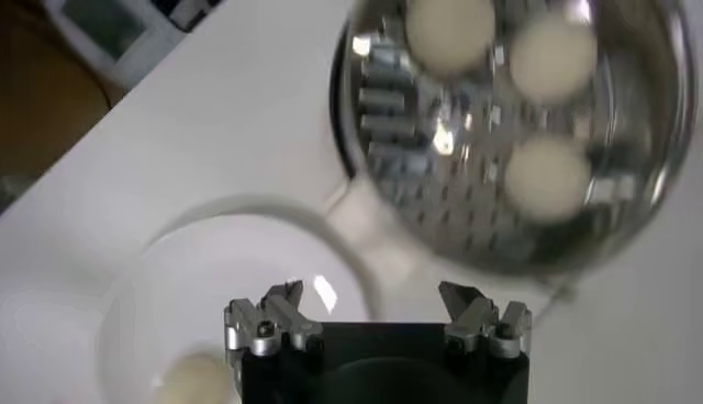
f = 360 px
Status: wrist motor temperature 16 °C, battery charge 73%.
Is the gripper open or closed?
The gripper is open.

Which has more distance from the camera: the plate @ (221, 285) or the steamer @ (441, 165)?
The plate is deeper.

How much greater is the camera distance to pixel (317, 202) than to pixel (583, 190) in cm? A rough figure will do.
13 centimetres, approximately.

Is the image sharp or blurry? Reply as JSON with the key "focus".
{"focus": "blurry"}

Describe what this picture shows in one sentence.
A gripper is above a white table with a white plate holding a pale round item and a shiny metal pan with holes holding more pale round items.

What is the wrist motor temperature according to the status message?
The wrist motor temperature is 16 °C.

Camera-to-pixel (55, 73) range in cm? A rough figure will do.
98 centimetres or so.

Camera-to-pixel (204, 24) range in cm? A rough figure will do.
Around 43 centimetres.

